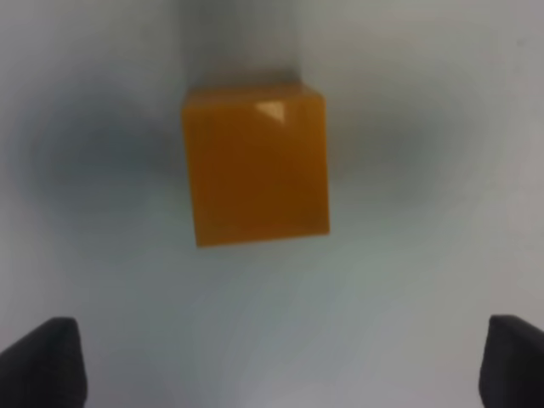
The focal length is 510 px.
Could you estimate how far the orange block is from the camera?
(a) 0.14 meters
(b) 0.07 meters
a

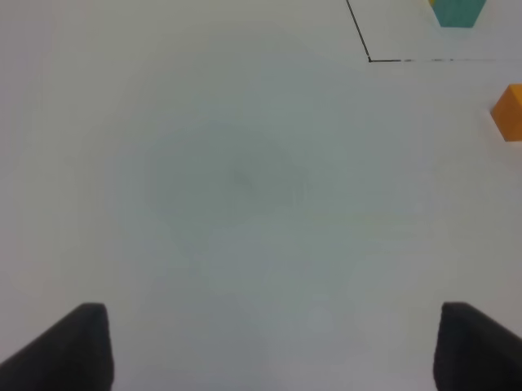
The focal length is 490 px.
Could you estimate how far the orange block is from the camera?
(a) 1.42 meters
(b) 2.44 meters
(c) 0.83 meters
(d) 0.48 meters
d

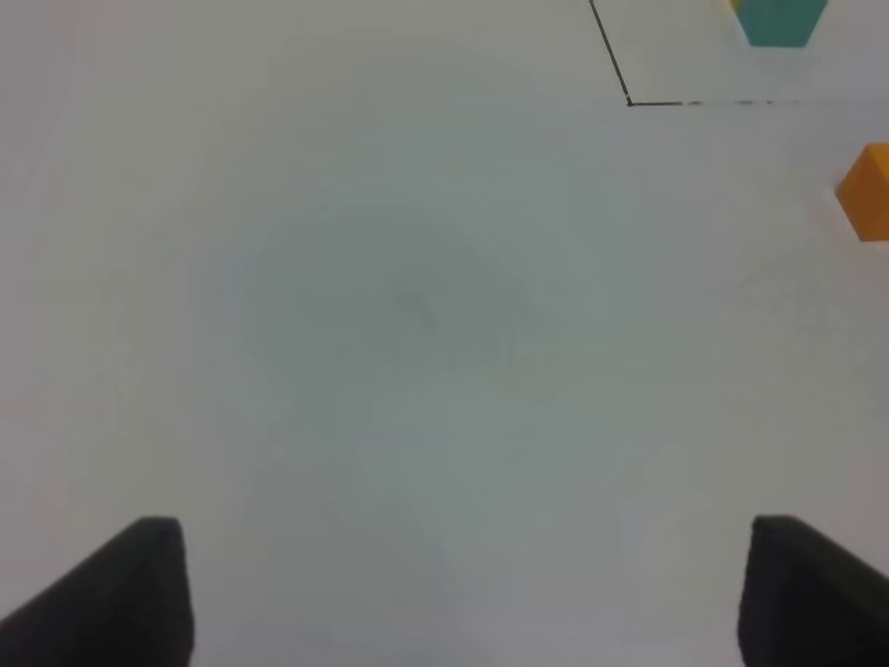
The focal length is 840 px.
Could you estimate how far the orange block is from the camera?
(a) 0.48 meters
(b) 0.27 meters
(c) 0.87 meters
a

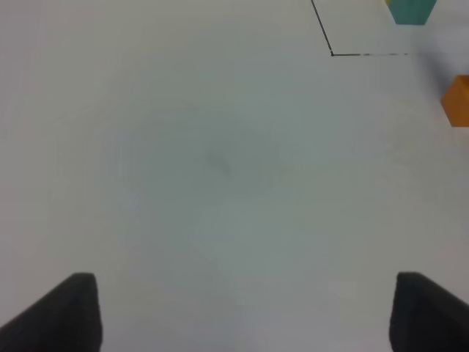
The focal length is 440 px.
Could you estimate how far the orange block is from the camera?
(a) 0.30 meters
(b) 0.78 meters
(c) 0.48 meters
c

